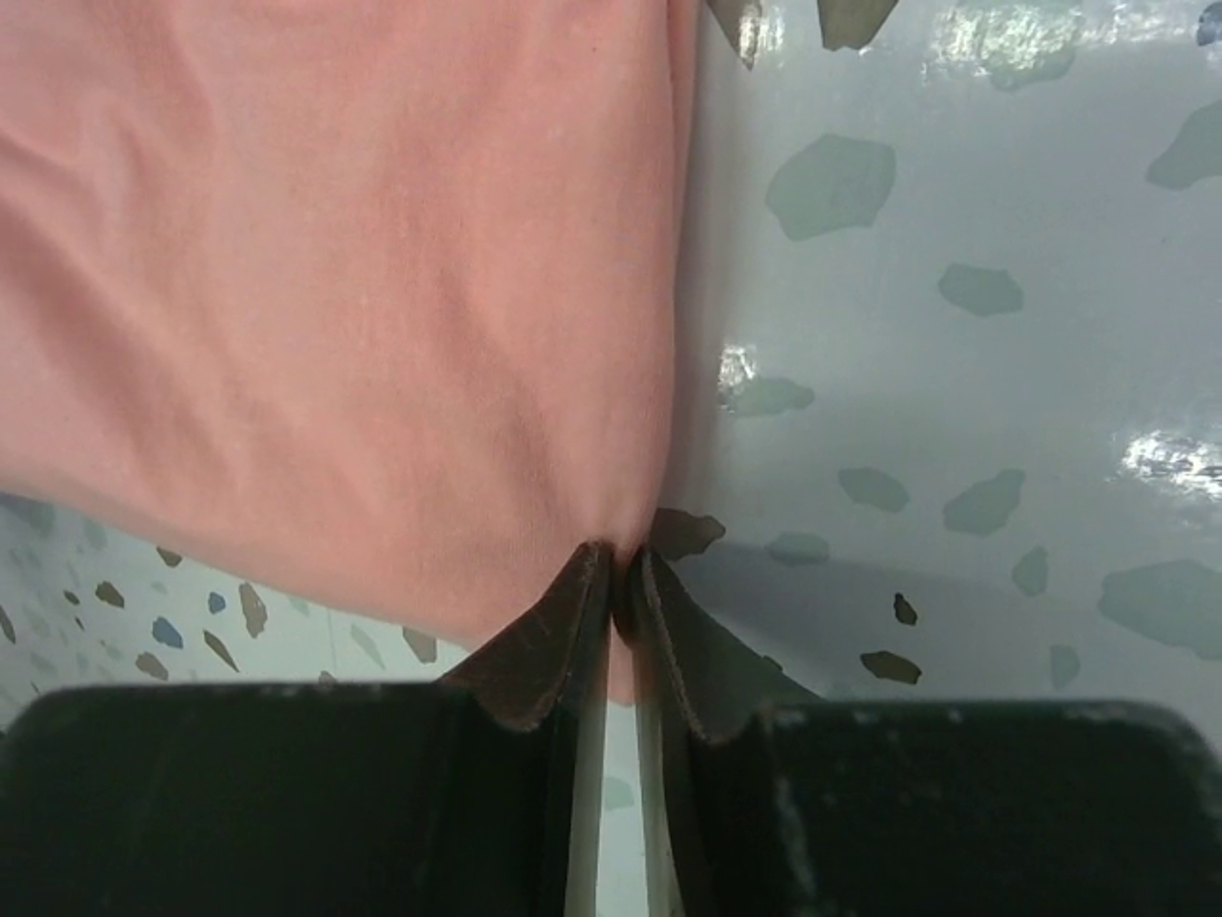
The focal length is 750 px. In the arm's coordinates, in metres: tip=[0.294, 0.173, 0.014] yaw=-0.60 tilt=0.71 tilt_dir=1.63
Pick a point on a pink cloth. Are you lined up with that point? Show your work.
Pink cloth: pixel (337, 253)
Going straight down, the gripper lands at: (619, 560)
Gap right in the image ≈ -0.060 m
Gap up in the image ≈ 0.058 m
Image right, in the arm's axes = (cos(yaw), sin(yaw)) = (cos(-0.60), sin(-0.60)) = (0.825, -0.565)
Image up, in the arm's axes = (-sin(yaw), cos(yaw)) = (0.565, 0.825)
Move = gap right · image right + gap up · image up = -0.060 · (0.825, -0.565) + 0.058 · (0.565, 0.825) = (-0.017, 0.082) m
Target = tip + move = (0.294, 0.173) + (-0.017, 0.082) = (0.277, 0.255) m
Length of the move = √((-0.017)² + 0.082²) = 0.084 m
Lined up (within 0.02 m)? 0.084 ≥ 0.02, so no
